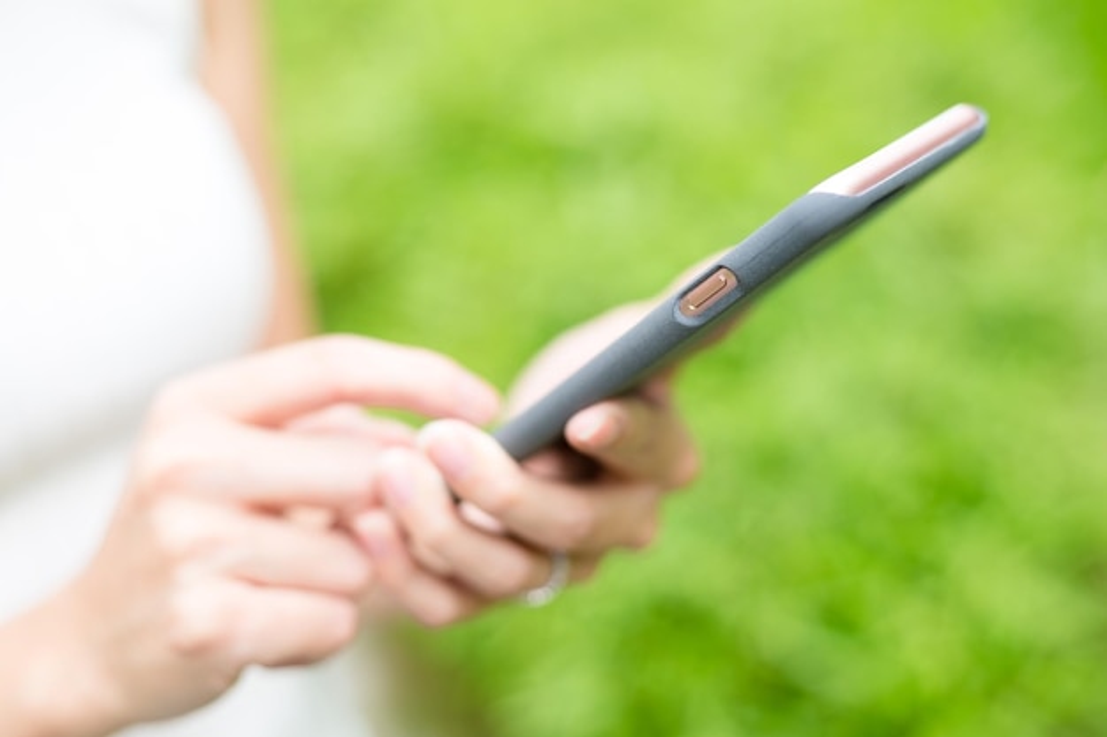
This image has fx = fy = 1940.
(1) Tell me how far into the scene the smartphone sits, measured from the camera.
Solution: It's roughly 424 mm from the lens.
